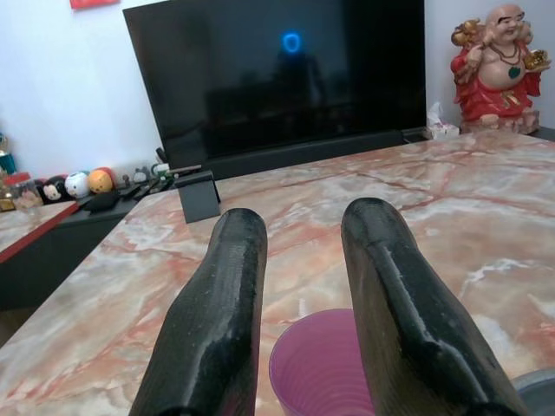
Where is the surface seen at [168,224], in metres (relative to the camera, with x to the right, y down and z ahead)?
(-0.206, 0.031, 0.655)

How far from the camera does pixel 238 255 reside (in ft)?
0.26

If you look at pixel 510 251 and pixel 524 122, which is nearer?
pixel 510 251

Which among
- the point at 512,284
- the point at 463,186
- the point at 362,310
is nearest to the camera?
the point at 362,310

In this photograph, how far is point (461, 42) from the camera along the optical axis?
4.271 ft

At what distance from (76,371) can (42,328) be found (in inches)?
4.77

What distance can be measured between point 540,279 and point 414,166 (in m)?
0.39

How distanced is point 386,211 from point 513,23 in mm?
1515

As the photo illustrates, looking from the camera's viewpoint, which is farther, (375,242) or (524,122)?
(524,122)

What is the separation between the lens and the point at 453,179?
23.14 inches

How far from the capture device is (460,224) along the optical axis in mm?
450

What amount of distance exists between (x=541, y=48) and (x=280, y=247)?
158.2 centimetres

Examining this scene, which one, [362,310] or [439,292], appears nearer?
[439,292]

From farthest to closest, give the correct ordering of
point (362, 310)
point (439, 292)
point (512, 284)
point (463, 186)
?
1. point (463, 186)
2. point (512, 284)
3. point (362, 310)
4. point (439, 292)

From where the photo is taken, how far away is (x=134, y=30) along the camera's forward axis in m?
1.28

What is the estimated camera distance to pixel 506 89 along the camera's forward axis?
1.28 metres

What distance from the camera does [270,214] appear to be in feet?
1.97

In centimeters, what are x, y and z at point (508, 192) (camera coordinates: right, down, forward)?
(33.4, -2.3, 50.5)

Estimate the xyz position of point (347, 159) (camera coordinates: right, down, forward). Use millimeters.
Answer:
(162, -115, 829)

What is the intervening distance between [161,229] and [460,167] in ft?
1.83

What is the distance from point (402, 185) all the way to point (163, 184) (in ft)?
3.77

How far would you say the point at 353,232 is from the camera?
0.10 meters

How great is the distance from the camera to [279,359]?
199 millimetres
